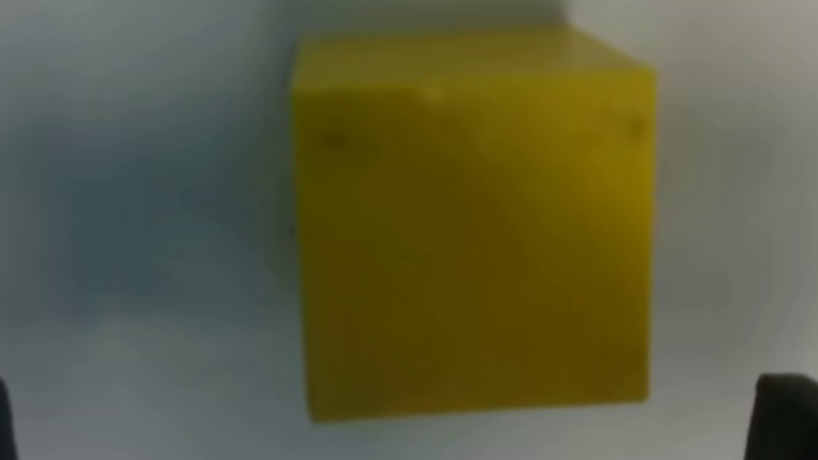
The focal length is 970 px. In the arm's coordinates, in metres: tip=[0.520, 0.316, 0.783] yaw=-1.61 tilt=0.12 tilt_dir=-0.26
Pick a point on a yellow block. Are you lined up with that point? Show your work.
Yellow block: at (468, 221)
Where the gripper would land: (392, 409)
Gap right in the picture ≈ 0.009 m
Gap up in the picture ≈ 0.026 m
Picture right, in the arm's axes = (cos(yaw), sin(yaw)) = (cos(-1.61), sin(-1.61)) = (-0.039, -0.999)
Picture up, in the arm's axes = (-sin(yaw), cos(yaw)) = (0.999, -0.039)
Move = gap right · picture right + gap up · picture up = 0.009 · (-0.039, -0.999) + 0.026 · (0.999, -0.039) = (0.026, -0.010) m
Target = tip + move = (0.520, 0.316) + (0.026, -0.010) = (0.546, 0.306) m
Length of the move = √(0.026² + (-0.010)²) = 0.028 m
Lined up (within 0.02 m)? 0.028 ≥ 0.02, so no
